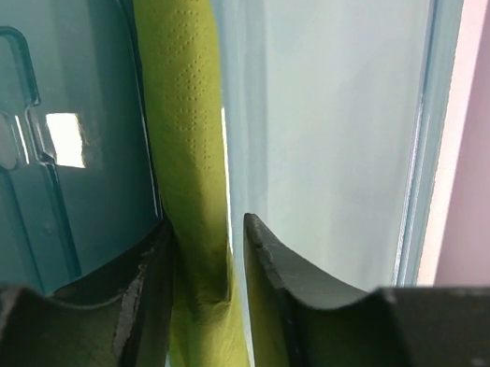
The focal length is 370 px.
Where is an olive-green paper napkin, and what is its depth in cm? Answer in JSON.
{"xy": [181, 91], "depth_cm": 10.6}
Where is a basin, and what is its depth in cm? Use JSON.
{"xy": [23, 185], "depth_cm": 10.3}
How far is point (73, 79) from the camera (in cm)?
10.7
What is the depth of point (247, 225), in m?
0.130
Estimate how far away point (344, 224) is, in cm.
30.4
